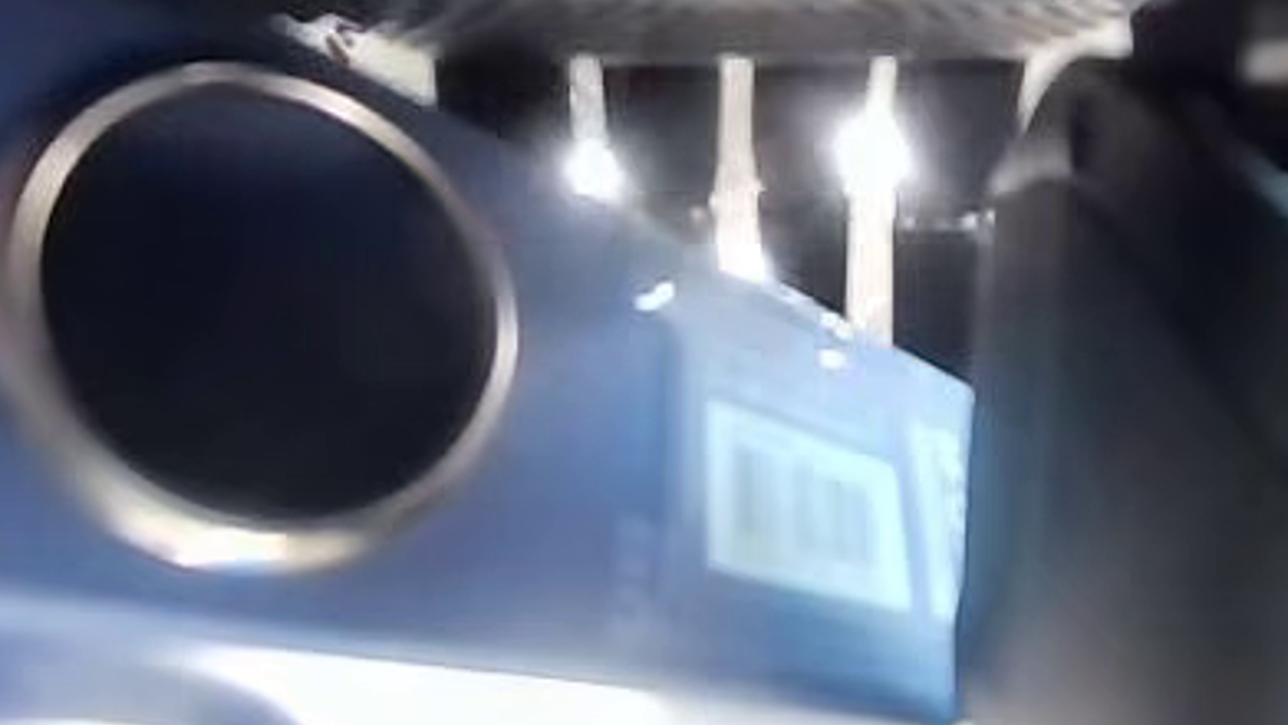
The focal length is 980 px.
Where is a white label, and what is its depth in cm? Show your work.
Pixel: (808, 519)
Edges: (790, 588), (824, 443)
Size in the image = √((824 − 790)² + (588 − 443)²) = 149 px
True size ≈ 1.3 cm
Depth = focal length × true size / size in the image = 980 × 1.3 / 149 = 8.6 cm
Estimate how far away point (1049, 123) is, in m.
0.07
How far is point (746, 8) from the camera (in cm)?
6.4
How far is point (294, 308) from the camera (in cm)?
6.1
